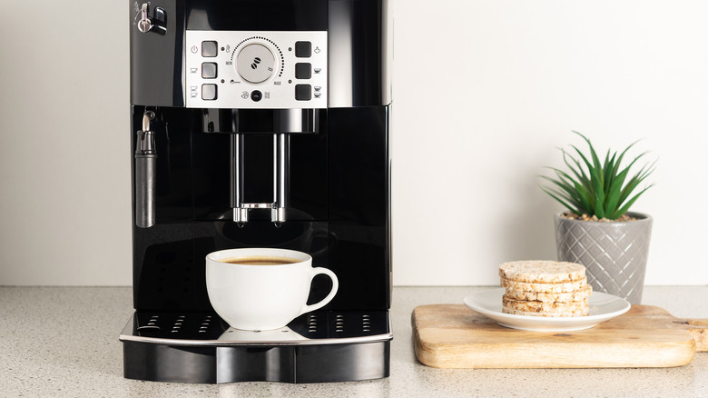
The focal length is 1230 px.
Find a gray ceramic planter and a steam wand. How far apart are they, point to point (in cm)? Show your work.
Gray ceramic planter: at (608, 253), depth ≈ 133.3 cm
Steam wand: at (145, 174), depth ≈ 108.6 cm
Offset in the image plane ≈ 46.7 cm
Depth offset = 133.3 - 108.6 = 24.7 cm
Straight-line distance = sqrt(offset in the image plane^2 + depth offset^2) = sqrt(46.7^2 + 24.7^2) = 52.8 cm
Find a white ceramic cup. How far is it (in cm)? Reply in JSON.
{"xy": [262, 288], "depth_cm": 107.3}
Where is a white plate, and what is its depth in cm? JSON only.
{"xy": [545, 323], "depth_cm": 114.0}
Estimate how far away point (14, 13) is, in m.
1.45
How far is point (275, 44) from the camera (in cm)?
107.3
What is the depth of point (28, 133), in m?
1.47
